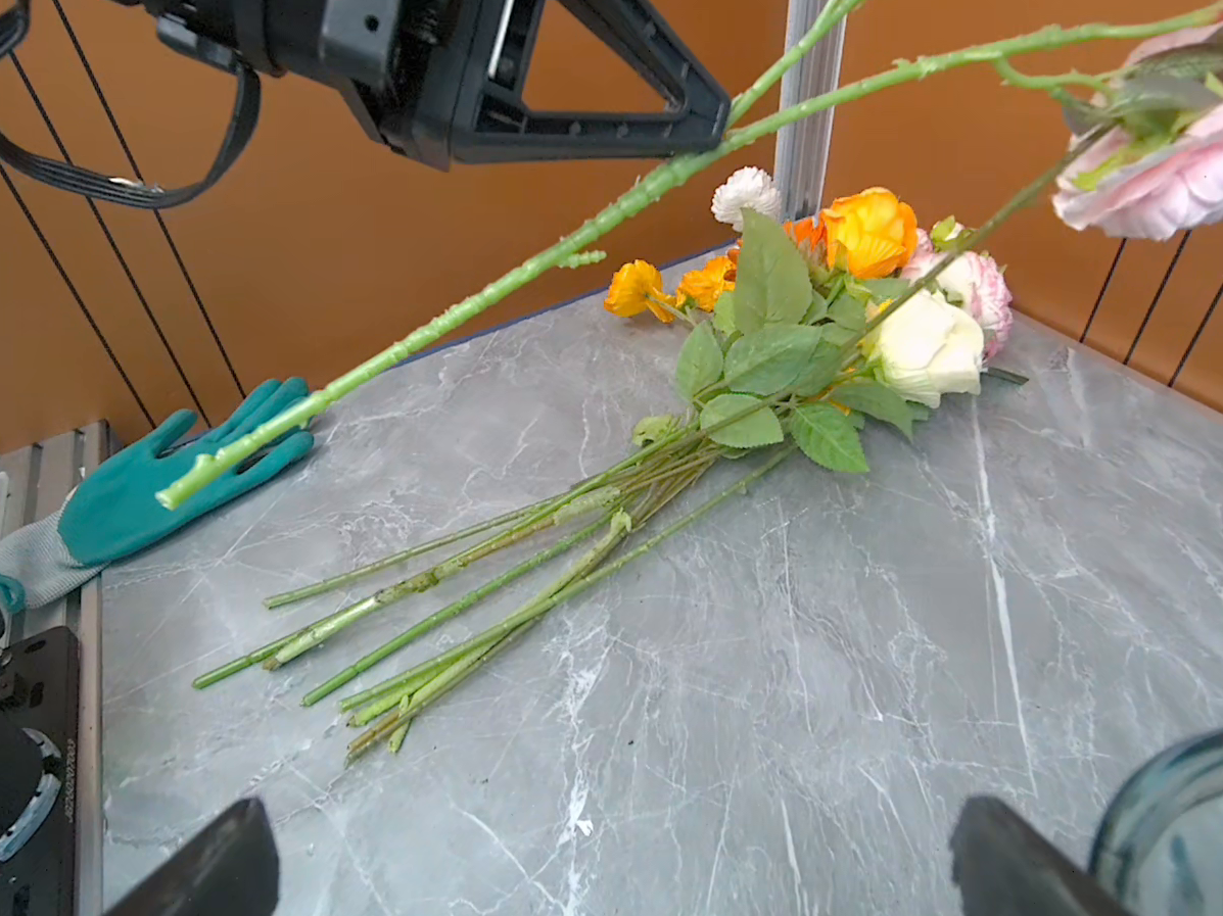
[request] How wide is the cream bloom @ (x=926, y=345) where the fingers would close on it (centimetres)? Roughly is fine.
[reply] I'd say 7 centimetres.
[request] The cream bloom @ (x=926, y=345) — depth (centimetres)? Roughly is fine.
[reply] Its depth is about 43 centimetres.
